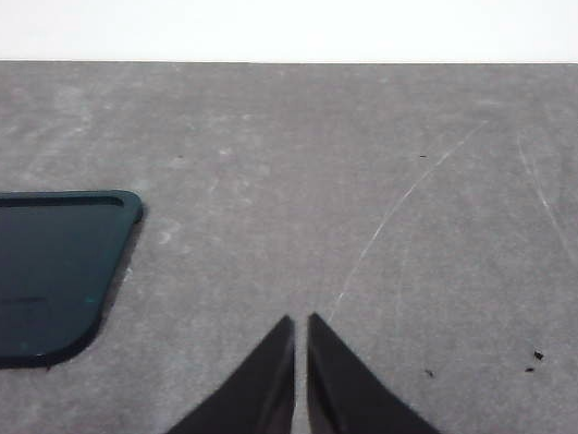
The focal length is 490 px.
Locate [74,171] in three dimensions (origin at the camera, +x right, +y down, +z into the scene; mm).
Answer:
(-183, -39, 423)

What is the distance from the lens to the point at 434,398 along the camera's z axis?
0.242 meters

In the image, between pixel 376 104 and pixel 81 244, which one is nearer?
pixel 81 244

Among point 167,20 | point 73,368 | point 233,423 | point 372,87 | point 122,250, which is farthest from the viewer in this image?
point 167,20

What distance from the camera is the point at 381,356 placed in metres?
0.263

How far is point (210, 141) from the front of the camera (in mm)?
478

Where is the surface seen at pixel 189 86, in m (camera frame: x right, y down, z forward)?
(-0.121, -0.160, 0.604)

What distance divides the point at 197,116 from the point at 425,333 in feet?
1.157

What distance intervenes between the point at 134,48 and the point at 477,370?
0.604 metres

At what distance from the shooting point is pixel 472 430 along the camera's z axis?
22.7cm

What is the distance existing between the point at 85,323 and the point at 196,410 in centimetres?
21.7

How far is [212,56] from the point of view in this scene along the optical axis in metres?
0.681

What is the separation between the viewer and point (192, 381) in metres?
0.248

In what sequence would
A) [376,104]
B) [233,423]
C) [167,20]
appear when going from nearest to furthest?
[233,423], [376,104], [167,20]

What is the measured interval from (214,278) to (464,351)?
6.03 inches

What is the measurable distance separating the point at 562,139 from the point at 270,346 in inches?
19.41

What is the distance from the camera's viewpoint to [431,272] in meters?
0.320

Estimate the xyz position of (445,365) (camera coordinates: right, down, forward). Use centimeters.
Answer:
(8.2, 7.8, 25.8)

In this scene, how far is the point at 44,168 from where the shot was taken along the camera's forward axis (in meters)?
0.428

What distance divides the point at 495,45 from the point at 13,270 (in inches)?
25.42

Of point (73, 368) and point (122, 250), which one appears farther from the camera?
point (122, 250)

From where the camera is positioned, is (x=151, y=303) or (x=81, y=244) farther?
(x=81, y=244)

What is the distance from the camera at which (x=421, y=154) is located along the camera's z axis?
1.516 feet
